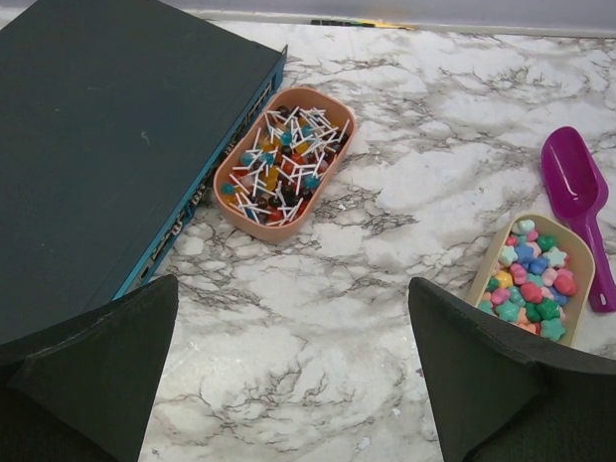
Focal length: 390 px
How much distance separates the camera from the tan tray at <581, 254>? It's 42.9 cm away.
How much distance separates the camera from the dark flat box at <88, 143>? It's 39.7 cm away.
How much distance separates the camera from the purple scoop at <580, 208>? It's 45.5 cm away.
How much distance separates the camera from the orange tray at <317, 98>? It's 47.0 cm away.
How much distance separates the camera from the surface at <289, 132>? It's 45.3 cm away.
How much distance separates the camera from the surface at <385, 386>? It's 37.7 cm away.
